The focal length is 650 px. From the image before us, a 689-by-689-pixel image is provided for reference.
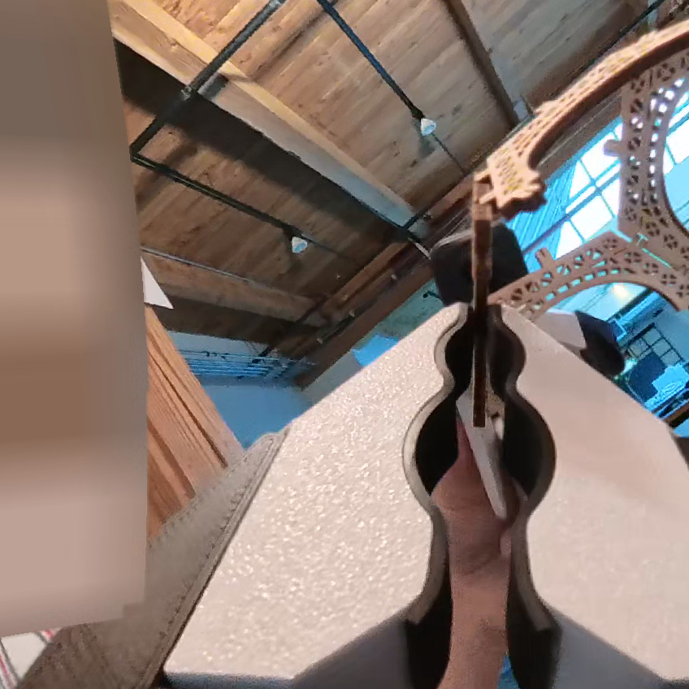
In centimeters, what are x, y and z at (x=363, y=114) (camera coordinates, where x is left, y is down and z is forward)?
(-17.9, -149.4, 439.1)

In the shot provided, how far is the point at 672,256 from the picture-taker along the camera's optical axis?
0.473 ft

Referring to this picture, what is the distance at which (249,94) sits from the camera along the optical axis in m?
3.42

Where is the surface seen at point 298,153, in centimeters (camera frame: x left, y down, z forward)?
(20.8, -108.5, 393.5)

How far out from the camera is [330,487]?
3.42 inches

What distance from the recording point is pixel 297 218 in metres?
4.97

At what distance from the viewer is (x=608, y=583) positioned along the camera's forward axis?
0.220 feet

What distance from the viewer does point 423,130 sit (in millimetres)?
4477

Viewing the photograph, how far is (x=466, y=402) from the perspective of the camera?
166mm

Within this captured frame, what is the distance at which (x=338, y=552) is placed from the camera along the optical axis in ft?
0.25

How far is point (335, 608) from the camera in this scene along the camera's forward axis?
7.0cm
